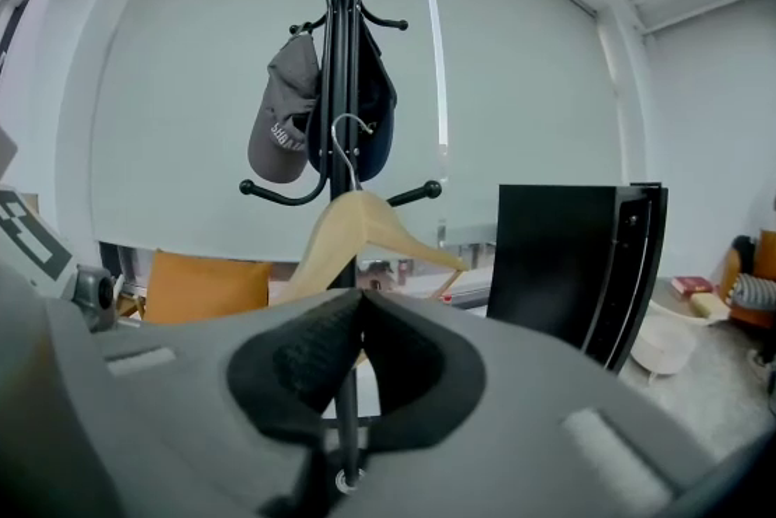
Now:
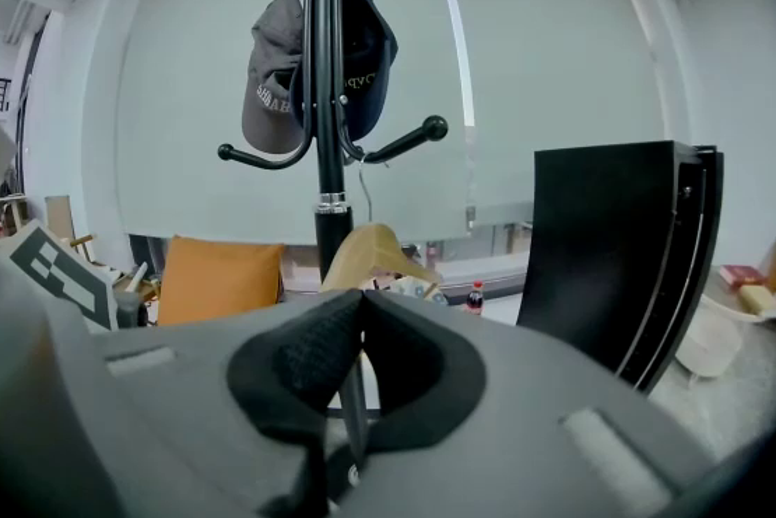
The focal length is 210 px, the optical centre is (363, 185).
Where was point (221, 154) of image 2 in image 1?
[243, 189]
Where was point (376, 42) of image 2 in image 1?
[381, 97]
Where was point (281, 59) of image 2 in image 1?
[297, 102]
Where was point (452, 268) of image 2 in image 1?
[421, 282]
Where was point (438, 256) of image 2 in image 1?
[408, 272]
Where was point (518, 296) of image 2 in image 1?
[483, 307]
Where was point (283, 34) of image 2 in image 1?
[299, 78]
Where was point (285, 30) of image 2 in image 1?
[302, 75]
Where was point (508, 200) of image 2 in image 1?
[475, 222]
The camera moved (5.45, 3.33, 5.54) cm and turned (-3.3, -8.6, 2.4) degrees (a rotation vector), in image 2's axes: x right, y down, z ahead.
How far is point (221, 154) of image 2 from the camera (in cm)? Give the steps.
Same point in image 1: (243, 189)
Lens distortion: too large to triangulate
Depth by eye ~ 23.6 cm
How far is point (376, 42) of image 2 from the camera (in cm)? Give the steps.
Same point in image 1: (381, 97)
Lens distortion: too large to triangulate
Depth by eye ~ 26.5 cm
